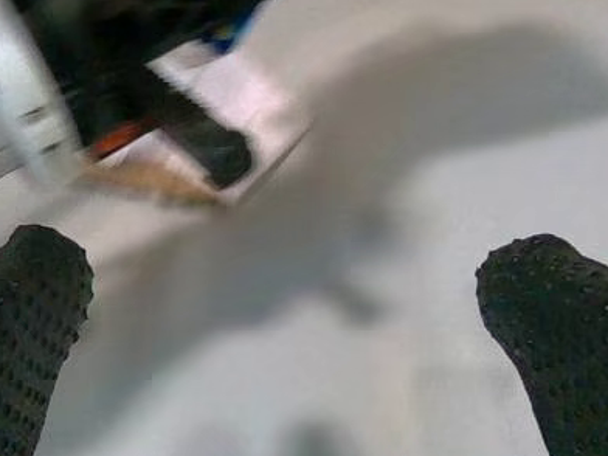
is the camera less than 3.6 cm away from point 574,258
(A) No
(B) Yes
(A) No
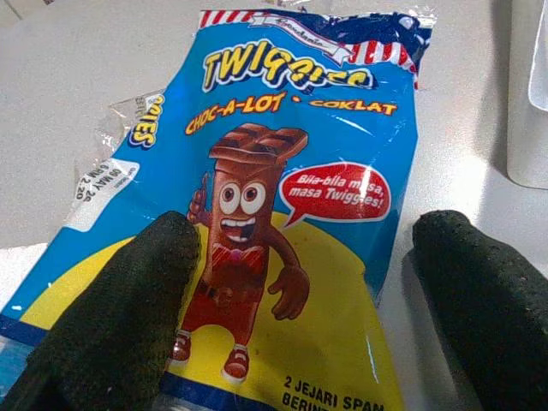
is the camera less than 17 cm away from point 100,28
(A) No
(B) Yes
(A) No
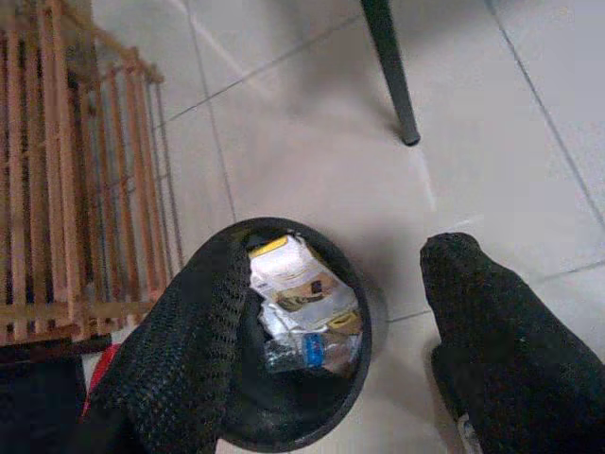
is the camera less than 60 cm away from point 286,265
(A) Yes
(B) No
(A) Yes
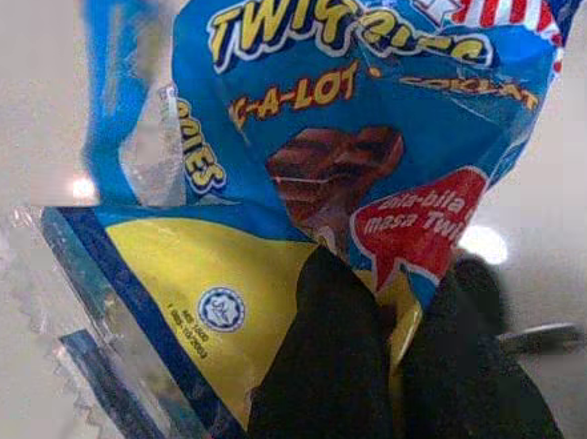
is the camera less than 21 cm away from point 462,5
(A) No
(B) Yes
(B) Yes
